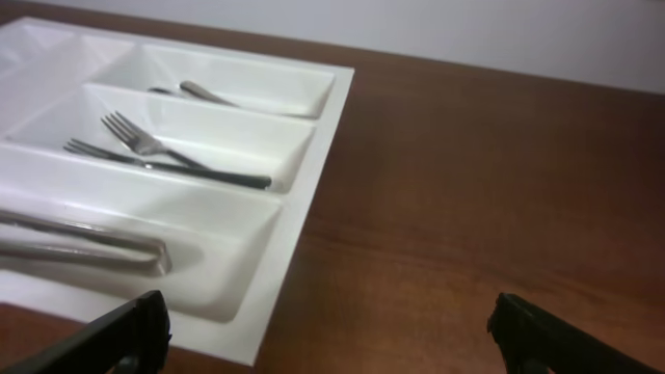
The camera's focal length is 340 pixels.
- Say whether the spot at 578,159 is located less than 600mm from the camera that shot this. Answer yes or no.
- yes
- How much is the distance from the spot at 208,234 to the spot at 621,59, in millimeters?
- 644mm
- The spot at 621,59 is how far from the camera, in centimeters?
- 52cm
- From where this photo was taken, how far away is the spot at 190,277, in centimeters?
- 25cm
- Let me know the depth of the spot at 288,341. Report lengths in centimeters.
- 22cm
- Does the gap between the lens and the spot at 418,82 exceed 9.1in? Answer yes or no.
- yes
